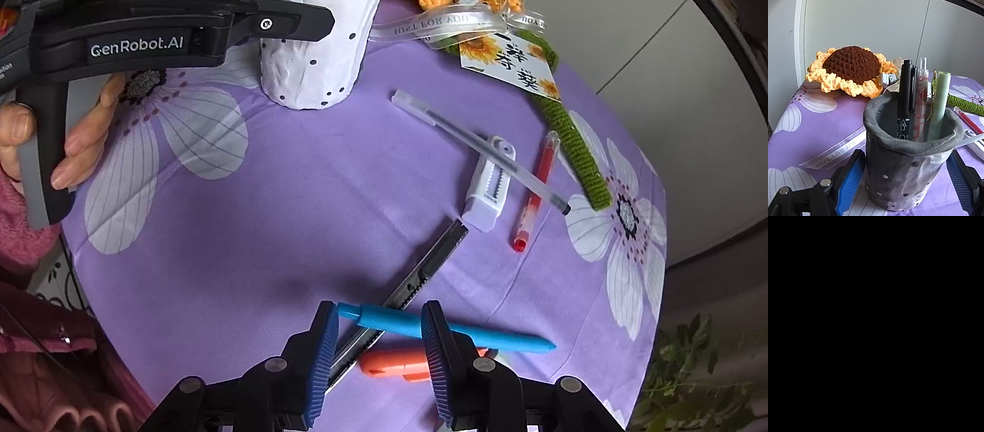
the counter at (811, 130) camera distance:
0.223m
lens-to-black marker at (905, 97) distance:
0.118m
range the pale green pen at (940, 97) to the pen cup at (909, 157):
0.053m
